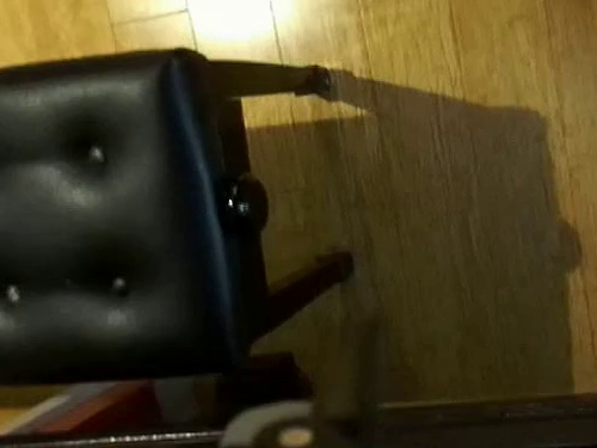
Prompt: Given the bench near 13,224 and the spot at 291,12, return the one farther from the camera.
[a] the bench near 13,224
[b] the spot at 291,12
Response: b

Prompt: How far does the camera sit from the spot at 577,306?
[a] 1.27 metres
[b] 0.89 metres
[c] 0.62 metres
Response: a

Prompt: Distance of the spot at 334,364 from the lens?
[a] 0.20 metres
[b] 1.43 metres
[c] 0.38 metres
[d] 0.74 metres
Response: b

Prompt: Please report the distance between the lens and the spot at 504,17.
[a] 0.15 metres
[b] 1.26 metres
[c] 0.63 metres
[d] 0.31 metres
Response: b

Prompt: Estimate the distance between the camera and the spot at 277,253.
[a] 0.87 metres
[b] 2.39 metres
[c] 1.44 metres
Response: c

